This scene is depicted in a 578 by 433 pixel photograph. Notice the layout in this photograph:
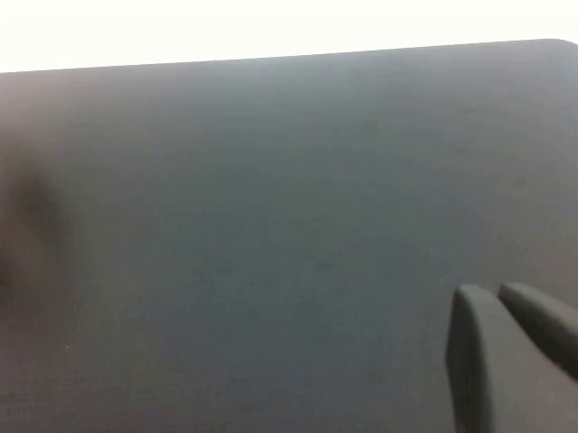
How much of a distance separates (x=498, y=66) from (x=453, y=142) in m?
0.166

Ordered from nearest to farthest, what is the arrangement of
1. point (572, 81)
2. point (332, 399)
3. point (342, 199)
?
point (332, 399), point (342, 199), point (572, 81)

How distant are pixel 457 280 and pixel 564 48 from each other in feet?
1.333

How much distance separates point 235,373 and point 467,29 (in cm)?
53.4

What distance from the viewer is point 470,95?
1.830 feet

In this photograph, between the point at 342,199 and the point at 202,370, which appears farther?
the point at 342,199

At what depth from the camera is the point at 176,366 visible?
333 mm

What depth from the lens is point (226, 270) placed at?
0.389 meters

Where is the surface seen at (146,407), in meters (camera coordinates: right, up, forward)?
(-0.077, -0.106, 0.314)

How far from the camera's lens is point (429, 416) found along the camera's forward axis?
11.98 inches

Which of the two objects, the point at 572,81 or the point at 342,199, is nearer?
the point at 342,199

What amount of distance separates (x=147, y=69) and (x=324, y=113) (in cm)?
22.6

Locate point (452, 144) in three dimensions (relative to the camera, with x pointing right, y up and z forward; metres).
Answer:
(0.153, 0.070, 0.494)

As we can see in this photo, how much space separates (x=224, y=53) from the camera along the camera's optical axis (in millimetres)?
669

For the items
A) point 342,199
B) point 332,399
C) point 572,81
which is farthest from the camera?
point 572,81

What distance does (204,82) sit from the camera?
0.600 metres

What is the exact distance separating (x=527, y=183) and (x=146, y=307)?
0.315 metres

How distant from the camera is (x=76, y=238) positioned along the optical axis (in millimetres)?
419

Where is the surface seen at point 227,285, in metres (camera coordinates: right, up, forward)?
(-0.038, -0.044, 0.378)

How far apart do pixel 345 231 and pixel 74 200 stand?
224mm

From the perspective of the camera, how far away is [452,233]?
40.8 centimetres

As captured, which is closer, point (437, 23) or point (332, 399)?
point (332, 399)

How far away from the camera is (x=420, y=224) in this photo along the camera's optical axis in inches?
16.42
